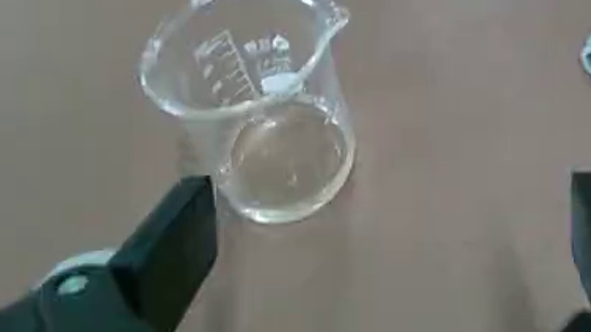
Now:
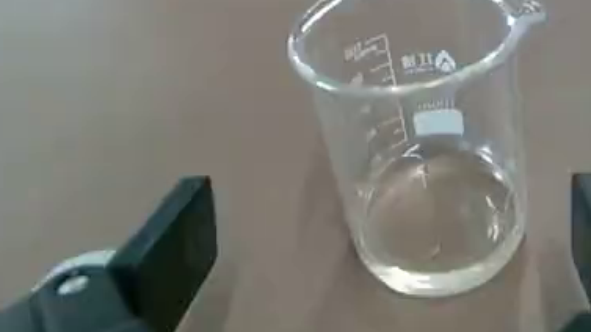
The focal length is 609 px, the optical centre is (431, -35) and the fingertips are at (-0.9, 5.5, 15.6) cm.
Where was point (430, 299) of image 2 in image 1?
[286, 224]
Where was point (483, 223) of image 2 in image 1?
[323, 158]
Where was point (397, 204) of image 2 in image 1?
[255, 156]
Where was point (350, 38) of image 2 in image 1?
[196, 42]
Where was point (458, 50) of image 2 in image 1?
[290, 34]
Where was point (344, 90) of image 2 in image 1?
[198, 115]
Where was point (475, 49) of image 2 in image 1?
[302, 34]
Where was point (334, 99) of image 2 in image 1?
[192, 121]
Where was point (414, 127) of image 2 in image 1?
[262, 88]
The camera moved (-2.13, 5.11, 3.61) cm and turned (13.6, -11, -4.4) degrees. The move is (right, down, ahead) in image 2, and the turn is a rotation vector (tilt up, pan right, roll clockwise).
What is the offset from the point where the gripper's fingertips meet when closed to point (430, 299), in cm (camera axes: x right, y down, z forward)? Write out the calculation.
In image 1: (286, 224)
Lens distortion: small
With the camera's turn undone = (286, 224) rotated by (-13.6, 11, 4.4) degrees = (367, 396)
Shift in y = 396 - 299 = 97 px
Pixels from centre = 396 - (-35) = 431 px
Depth = (focal length * move down - pixels from centre * move ahead) / shift = (609 * 5.11 - 431 * 3.61) / 97 = (3111.99 - 1555.91) / 97 = 1556.08 / 97 = 16.0 cm
Right of the camera = (x - centre x) * depth / focal length = (430 - 431) * 16.0 / 609 = 0.0 cm
Down from the camera = (y - centre y) * depth / focal length = (299 - (-35)) * 16.0 / 609 = 8.8 cm
Offset = (right, down, depth) - fingertips = (0.0, 8.8, 16.0) - (-0.9, 5.5, 15.6) = (0.9, 3.3, 0.4) cm
Between the fingers? no
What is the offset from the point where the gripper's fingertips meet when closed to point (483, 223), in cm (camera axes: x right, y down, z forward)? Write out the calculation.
In image 1: (323, 158)
Lens distortion: small
With the camera's turn undone = (323, 158) rotated by (-13.6, 11, 4.4) degrees = (414, 323)
Shift in y = 323 - 223 = 100 px
Pixels from centre = 323 - (-35) = 358 px
Depth = (focal length * move down - pixels from centre * move ahead) / shift = (609 * 5.11 - 358 * 3.61) / 100 = (3111.99 - 1292.38) / 100 = 1819.61 / 100 = 18.2 cm
Right of the camera = (x - centre x) * depth / focal length = (483 - 431) * 18.2 / 609 = 1.6 cm
Down from the camera = (y - centre y) * depth / focal length = (223 - (-35)) * 18.2 / 609 = 7.7 cm
Offset = (right, down, depth) - fingertips = (1.6, 7.7, 18.2) - (-0.9, 5.5, 15.6) = (2.5, 2.2, 2.6) cm
Between the fingers? no
